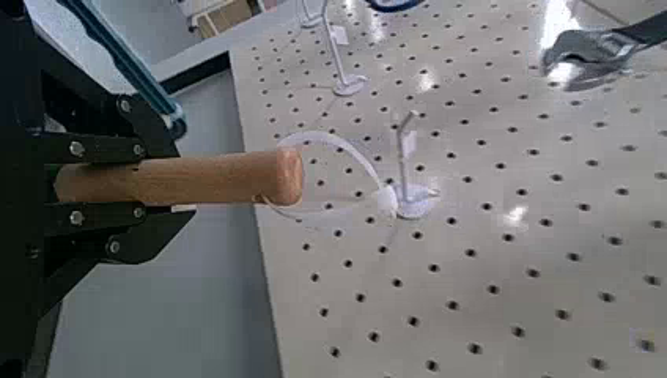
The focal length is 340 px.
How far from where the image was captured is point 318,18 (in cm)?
49.2

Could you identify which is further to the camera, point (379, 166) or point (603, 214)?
point (379, 166)

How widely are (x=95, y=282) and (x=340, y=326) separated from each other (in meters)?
0.311

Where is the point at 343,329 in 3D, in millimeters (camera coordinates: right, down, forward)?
(6, 99, 241)

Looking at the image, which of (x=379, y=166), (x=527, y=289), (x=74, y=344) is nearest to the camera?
(x=527, y=289)

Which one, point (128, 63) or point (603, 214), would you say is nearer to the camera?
point (128, 63)

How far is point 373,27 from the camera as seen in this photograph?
17.35 inches

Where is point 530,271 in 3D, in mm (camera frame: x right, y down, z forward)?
(133, 55, 229)

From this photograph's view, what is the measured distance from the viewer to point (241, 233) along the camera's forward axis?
0.360 meters

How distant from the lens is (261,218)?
1.043 ft

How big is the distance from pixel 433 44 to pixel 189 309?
15.10 inches

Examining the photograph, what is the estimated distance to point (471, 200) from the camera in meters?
0.269

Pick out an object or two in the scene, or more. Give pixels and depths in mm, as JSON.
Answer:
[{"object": "handle", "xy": [181, 178], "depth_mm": 107}]

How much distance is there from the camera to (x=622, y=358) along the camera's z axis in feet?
0.625

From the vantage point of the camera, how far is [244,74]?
0.467 meters

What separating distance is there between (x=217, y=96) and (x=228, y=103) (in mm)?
31

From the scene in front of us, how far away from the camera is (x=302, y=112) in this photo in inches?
15.16

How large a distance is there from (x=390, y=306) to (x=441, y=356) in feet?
0.147
